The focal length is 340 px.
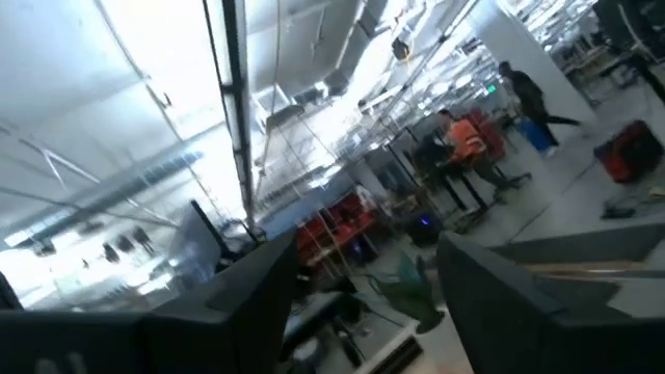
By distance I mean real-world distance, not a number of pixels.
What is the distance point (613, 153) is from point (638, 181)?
0.34 metres

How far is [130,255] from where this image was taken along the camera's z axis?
3.90 meters

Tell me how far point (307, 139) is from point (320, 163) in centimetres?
37.0

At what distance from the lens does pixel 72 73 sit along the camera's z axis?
2.28 meters

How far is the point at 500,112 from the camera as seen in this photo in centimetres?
409.0

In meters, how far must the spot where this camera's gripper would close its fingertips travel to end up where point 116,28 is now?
2.71

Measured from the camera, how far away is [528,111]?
3.81 metres

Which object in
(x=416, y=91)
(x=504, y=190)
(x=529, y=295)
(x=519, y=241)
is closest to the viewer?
(x=529, y=295)

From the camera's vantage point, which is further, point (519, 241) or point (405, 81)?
point (405, 81)

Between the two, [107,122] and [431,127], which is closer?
[107,122]

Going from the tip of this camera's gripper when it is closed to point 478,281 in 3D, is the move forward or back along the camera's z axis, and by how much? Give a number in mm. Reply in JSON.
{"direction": "back", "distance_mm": 30}

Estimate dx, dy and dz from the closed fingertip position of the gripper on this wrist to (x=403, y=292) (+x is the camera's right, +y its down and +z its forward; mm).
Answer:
(132, 198, 612)

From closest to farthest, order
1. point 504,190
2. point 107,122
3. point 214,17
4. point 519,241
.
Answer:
point 214,17 → point 107,122 → point 519,241 → point 504,190

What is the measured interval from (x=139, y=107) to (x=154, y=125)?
0.30 meters

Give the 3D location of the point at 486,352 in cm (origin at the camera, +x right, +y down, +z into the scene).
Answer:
(3.4, 3.7, 7.7)

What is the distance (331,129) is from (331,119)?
12.5 centimetres

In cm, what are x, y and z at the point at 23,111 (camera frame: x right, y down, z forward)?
(-219.3, -55.2, 235.4)

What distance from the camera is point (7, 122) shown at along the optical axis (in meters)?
2.35

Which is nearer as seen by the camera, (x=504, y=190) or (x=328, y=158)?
(x=504, y=190)

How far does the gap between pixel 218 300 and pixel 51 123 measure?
3.33 m

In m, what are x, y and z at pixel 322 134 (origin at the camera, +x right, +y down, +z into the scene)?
(-0.187, -0.747, 4.546)

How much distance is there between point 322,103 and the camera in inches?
166.64

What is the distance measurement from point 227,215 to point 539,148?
3935 mm

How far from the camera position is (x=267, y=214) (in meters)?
4.57

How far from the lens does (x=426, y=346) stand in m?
0.70

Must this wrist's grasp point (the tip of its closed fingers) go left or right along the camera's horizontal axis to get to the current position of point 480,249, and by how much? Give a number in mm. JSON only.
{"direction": "right", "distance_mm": 27}

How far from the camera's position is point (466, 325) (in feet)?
0.28
